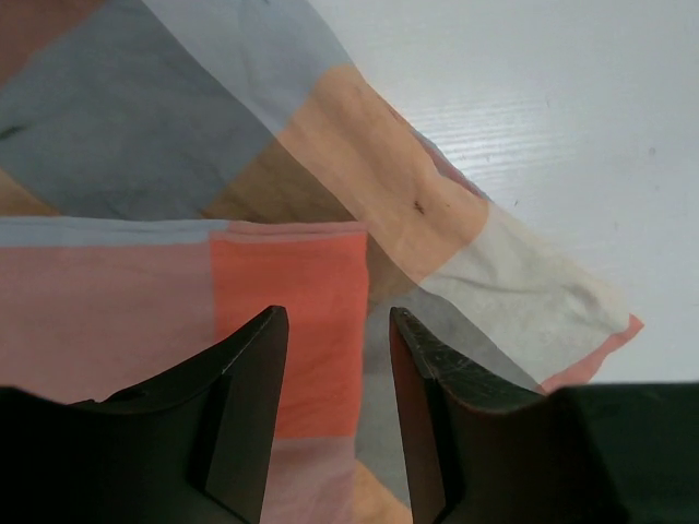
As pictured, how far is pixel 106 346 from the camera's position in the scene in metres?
0.206

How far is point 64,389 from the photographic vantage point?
20.4cm

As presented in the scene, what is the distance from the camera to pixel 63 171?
20.6cm

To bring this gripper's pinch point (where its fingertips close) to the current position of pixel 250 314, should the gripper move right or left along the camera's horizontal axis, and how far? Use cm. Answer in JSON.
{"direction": "left", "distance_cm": 4.4}

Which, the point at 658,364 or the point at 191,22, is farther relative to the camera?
the point at 658,364

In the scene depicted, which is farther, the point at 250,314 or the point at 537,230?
the point at 537,230

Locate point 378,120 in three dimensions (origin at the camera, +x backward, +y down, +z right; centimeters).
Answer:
(-21.9, -7.6, 1.3)

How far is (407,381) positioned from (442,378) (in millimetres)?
20

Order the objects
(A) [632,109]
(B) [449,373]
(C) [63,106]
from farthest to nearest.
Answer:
(A) [632,109] → (C) [63,106] → (B) [449,373]

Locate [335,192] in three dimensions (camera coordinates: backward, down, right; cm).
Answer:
(-21.1, -3.7, -0.8)

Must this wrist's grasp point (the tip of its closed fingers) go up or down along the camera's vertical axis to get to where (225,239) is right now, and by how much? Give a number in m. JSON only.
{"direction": "up", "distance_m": 0.030}

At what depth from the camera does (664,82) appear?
23.2 cm

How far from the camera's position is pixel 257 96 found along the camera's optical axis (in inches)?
8.47

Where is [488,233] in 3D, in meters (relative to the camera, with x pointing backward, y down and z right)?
(-0.223, -0.018, 0.071)

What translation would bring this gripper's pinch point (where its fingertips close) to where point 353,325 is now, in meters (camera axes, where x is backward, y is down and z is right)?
(-0.064, 0.013, 0.006)

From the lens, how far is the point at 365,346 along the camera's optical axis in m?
0.219

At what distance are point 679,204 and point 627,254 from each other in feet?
0.128

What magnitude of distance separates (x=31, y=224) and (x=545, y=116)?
261 millimetres

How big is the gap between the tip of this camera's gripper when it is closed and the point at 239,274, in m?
0.075

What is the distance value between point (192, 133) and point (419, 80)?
0.119 meters

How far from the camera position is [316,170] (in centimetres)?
21.1

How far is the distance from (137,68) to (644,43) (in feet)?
0.879

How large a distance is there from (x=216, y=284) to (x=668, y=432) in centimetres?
19.6

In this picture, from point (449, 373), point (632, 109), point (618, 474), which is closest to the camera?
point (618, 474)

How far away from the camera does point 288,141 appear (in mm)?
217

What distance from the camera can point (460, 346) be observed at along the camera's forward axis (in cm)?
22.7
